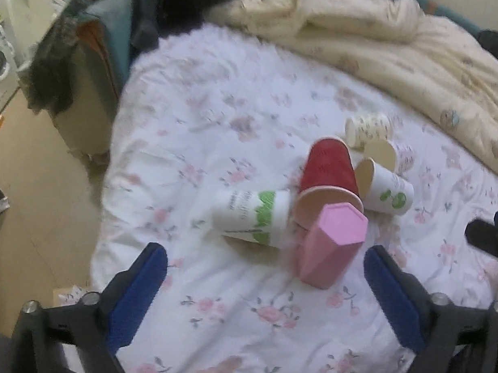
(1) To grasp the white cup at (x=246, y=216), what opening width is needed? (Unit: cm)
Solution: 5.8
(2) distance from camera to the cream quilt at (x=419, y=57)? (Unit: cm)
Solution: 57.7
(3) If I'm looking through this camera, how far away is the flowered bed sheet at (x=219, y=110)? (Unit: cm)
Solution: 45.6
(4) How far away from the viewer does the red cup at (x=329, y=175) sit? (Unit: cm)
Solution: 28.8
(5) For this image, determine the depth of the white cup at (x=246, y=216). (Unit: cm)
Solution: 26.5
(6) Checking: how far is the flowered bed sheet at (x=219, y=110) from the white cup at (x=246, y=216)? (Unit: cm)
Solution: 26.3
